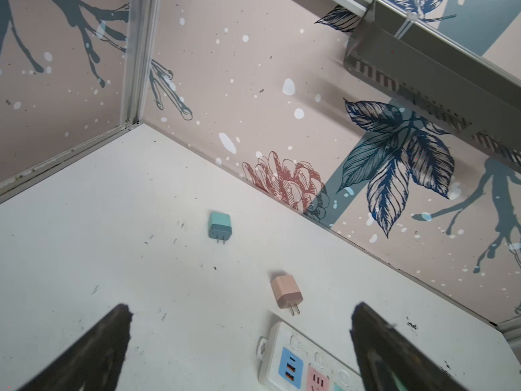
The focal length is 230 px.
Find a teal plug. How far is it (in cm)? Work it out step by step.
Location: (219, 227)
Opposite edges: (220, 213), (220, 239)
Size in the image = 239 - 213 = 26 px
Actual size ≈ 4.8 cm
Depth = focal length × actual size / size in the image = 230 × 4.8 / 26 = 42.5 cm
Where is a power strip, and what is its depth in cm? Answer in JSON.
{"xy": [297, 366], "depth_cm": 31.3}
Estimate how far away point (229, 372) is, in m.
0.302
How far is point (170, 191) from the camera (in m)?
0.476
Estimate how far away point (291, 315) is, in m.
0.396
